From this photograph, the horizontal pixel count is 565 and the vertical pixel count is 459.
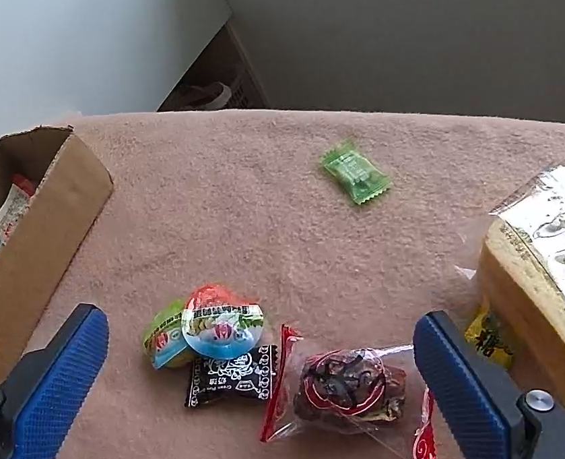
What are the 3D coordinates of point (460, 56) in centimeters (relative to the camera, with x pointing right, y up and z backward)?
(32.0, 29.7, -63.8)

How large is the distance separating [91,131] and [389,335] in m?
0.36

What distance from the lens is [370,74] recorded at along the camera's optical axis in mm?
758

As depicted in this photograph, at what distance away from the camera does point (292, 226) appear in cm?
24.6

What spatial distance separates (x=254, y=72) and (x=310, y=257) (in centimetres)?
73.9

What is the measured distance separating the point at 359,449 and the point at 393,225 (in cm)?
11.9

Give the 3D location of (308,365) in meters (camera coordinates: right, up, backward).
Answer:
(0.011, -0.057, -0.169)

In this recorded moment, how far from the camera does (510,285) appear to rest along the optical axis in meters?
0.15

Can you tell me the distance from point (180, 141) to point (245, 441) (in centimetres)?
23.8

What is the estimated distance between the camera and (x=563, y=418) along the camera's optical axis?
2.57 inches

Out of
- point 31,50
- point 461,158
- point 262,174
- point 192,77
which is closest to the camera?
point 461,158

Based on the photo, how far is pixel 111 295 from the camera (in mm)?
263

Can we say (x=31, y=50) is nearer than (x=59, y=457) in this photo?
No

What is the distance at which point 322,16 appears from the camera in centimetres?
68.4

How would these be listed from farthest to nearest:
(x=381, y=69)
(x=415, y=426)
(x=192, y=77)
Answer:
(x=192, y=77), (x=381, y=69), (x=415, y=426)

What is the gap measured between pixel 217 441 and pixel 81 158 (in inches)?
8.98

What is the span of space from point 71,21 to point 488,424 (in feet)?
1.98

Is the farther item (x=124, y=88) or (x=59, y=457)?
(x=124, y=88)

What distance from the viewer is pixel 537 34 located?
20.93 inches

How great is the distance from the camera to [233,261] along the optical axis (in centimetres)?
24.7

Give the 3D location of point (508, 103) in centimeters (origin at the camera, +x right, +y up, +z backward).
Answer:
(42.9, 22.6, -67.1)

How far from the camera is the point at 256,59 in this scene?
2.758 ft

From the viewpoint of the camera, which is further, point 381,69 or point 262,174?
point 381,69
